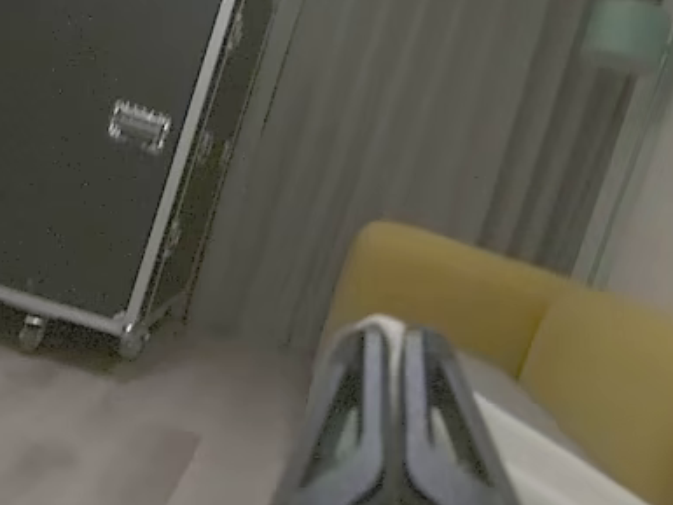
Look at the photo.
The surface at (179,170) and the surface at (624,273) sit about 1.60 metres from each other.
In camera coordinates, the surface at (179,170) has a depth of 2.36 metres.
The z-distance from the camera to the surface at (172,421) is 2.21 metres.
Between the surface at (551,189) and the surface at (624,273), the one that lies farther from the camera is the surface at (551,189).
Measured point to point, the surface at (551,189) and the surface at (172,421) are 2.00 metres apart.
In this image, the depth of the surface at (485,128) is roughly 3.51 metres.
